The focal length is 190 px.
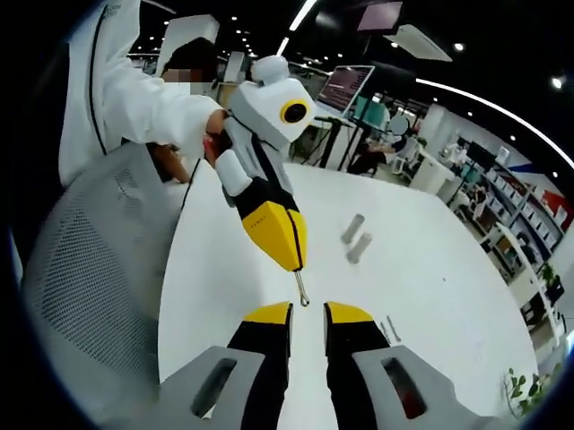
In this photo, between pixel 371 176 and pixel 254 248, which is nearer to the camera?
pixel 254 248

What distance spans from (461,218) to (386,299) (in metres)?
4.15

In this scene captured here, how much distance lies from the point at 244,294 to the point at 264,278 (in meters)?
0.04

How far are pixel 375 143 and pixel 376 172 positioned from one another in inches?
16.70

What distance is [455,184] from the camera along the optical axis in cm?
277.2

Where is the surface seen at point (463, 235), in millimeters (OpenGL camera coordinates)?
(753, -71, -632)

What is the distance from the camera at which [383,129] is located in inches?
62.72

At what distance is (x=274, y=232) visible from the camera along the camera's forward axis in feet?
0.39

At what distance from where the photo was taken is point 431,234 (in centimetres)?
52.8

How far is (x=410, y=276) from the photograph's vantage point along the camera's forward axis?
1.149ft

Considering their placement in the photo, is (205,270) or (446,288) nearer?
(205,270)

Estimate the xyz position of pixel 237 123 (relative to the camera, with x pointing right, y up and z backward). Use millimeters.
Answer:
(-52, 82, -141)

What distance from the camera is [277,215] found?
0.12 meters

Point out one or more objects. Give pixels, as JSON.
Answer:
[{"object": "thin cotter pin", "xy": [301, 290]}]

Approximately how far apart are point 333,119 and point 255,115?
0.54 metres

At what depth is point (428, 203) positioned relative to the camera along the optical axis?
74.2cm

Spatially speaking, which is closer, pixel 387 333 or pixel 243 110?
pixel 243 110

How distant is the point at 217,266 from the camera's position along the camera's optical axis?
26.0 centimetres
